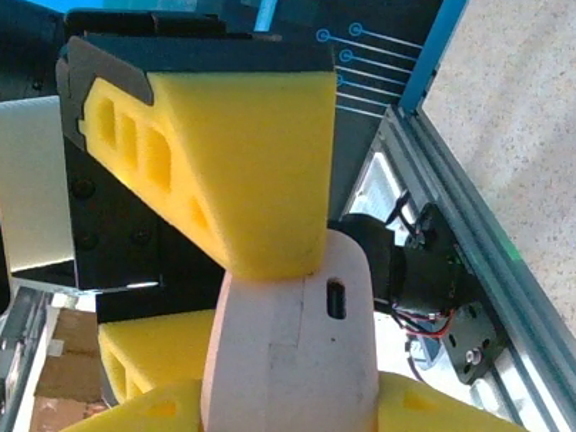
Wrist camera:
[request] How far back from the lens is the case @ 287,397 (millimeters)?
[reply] 76 millimeters.
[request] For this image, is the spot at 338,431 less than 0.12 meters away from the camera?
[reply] Yes.
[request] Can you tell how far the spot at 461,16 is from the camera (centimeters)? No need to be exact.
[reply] 64 centimeters.
